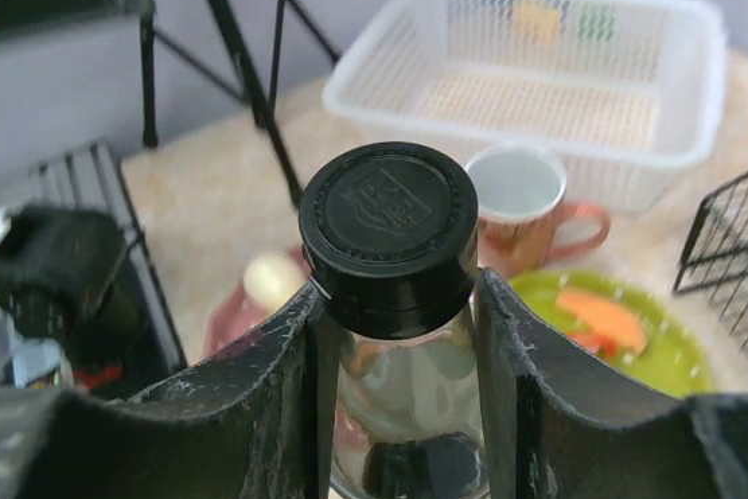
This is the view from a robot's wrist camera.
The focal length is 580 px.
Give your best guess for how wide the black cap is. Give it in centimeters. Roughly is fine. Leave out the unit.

3

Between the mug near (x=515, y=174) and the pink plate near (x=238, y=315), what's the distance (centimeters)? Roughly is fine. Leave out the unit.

27

